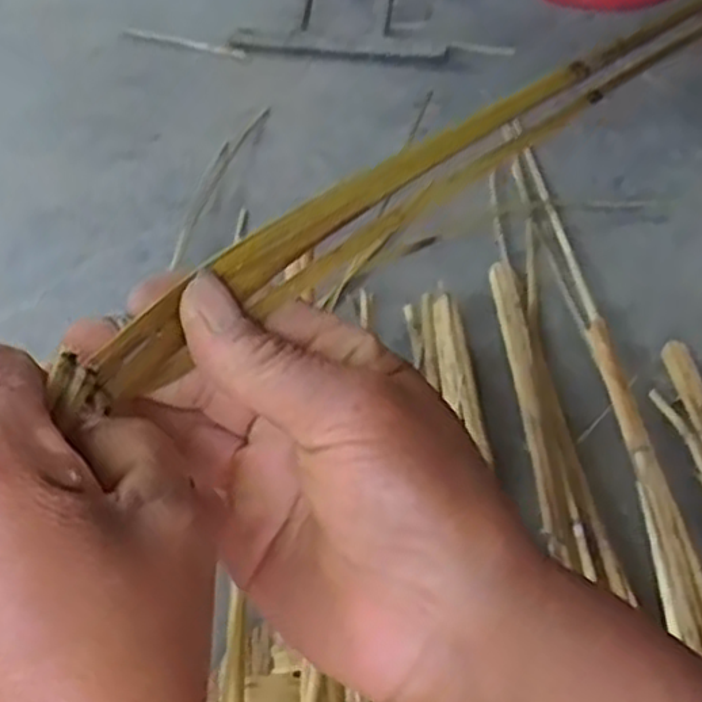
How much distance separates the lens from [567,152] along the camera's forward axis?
1186 millimetres

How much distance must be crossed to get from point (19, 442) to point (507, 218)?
0.953m

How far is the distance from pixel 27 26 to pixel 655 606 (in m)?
1.339

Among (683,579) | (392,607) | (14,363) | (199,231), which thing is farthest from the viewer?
(199,231)

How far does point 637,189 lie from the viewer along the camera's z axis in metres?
1.126

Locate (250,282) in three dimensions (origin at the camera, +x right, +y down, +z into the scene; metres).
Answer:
(-0.029, -0.019, 0.259)

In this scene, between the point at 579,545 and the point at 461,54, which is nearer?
the point at 579,545

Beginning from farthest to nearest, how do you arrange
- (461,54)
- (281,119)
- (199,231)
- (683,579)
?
(461,54), (281,119), (199,231), (683,579)

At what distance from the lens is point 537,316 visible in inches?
34.89

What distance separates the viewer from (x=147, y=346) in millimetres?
238

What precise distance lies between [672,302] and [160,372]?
2.690 ft

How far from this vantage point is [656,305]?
0.983 meters

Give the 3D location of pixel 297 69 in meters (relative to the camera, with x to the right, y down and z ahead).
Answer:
(-0.083, -0.399, 1.367)

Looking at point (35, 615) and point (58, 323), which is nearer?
point (35, 615)

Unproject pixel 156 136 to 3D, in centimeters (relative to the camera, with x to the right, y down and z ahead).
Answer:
(-26.2, -28.3, 123.0)

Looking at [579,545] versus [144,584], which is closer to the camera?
[144,584]

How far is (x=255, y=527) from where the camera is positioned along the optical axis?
261mm

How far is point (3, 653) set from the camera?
0.532ft

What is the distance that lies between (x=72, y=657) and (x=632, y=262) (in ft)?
3.007

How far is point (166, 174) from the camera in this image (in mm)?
1139

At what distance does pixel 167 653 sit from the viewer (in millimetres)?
175

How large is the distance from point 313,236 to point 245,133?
0.996 m

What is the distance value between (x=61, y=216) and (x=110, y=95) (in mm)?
317
